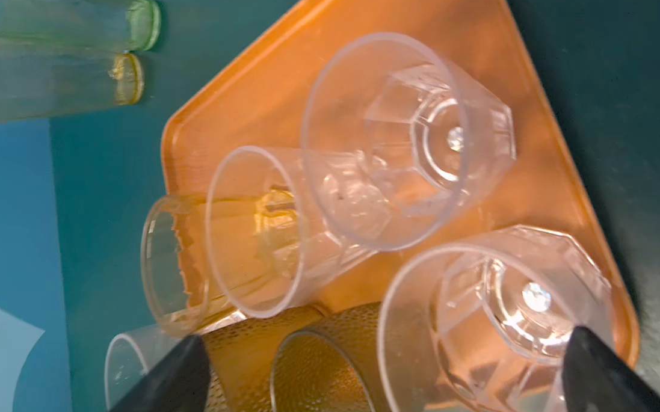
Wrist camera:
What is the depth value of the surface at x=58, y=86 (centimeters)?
44.6 centimeters.
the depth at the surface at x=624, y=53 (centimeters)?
17.2 centimeters.
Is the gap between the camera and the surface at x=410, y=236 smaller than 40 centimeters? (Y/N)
Y.
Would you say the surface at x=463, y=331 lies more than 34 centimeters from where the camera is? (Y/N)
N.
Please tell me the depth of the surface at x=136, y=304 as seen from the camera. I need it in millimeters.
560 millimeters.
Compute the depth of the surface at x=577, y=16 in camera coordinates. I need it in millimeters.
182 millimeters.
